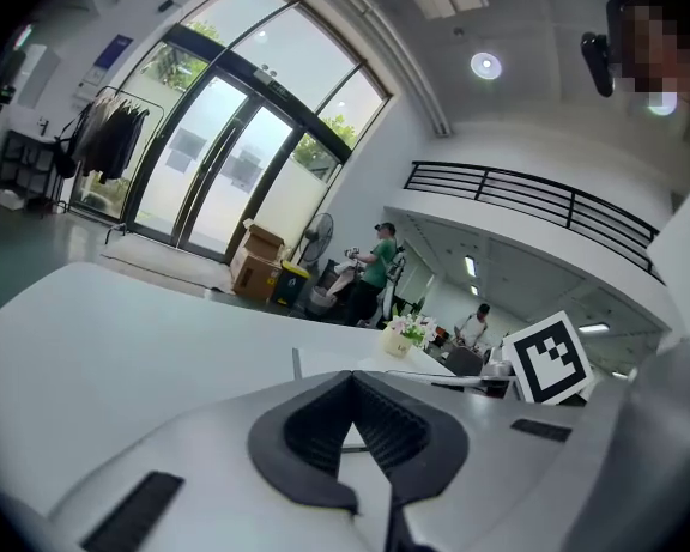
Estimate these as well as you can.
> What depth does the camera see the flower pot seen at 407,334 at, in centimeters? Number only.
59
> Between the spot at 302,309 and the spot at 442,264, how much farther out is the latter, in centimeters? Number only.
313
> 14 centimetres: is the notebook seen at 326,364 farther than that from the camera?
yes
> So how far away from us is the spot at 324,229 in this picture, in centimeters? Number only.
307
> Need to know the nearer one: the spot at 218,193 or the spot at 308,200.
spot at 218,193
> distance from camera to the spot at 285,236, in centimeters? Number only.
301
